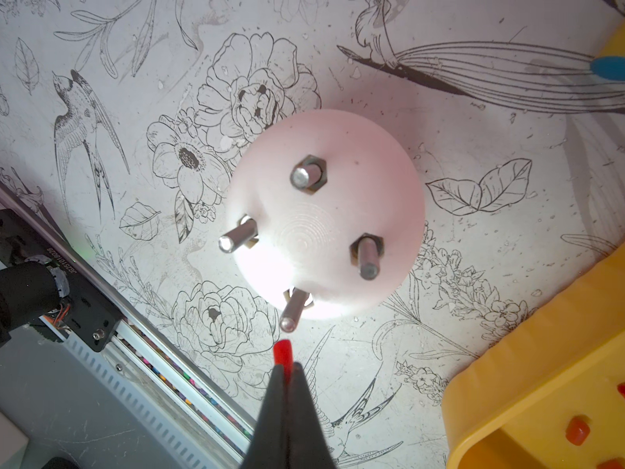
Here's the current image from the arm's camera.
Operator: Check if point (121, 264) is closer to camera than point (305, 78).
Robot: No
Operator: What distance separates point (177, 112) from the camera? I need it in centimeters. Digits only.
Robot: 23.0
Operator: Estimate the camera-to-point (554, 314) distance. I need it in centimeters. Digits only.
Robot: 20.0
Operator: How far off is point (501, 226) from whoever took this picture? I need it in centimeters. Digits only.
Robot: 21.3
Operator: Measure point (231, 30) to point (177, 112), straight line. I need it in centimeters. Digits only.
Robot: 8.0
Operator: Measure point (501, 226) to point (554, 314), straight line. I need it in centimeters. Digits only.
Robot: 6.3
